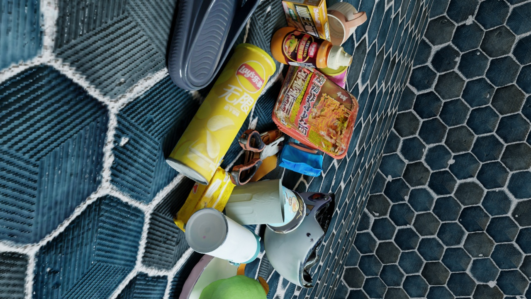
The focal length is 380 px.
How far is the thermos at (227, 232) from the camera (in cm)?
65.3
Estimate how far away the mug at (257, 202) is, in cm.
74.2
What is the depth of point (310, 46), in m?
0.65
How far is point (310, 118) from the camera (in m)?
0.77
